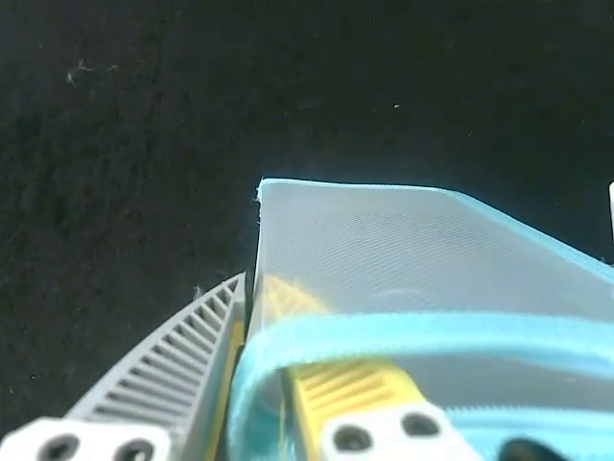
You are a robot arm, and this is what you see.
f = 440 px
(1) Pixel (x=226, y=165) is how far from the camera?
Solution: Its depth is about 26.1 cm.
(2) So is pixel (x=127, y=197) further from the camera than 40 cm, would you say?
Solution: No
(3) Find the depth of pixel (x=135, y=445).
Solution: Close to 7.1 cm.
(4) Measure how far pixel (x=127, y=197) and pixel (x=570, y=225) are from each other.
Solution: Around 26.4 cm.
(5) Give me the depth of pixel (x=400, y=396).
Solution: 8.2 cm.
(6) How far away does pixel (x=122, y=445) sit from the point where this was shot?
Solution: It's about 6.9 cm away.
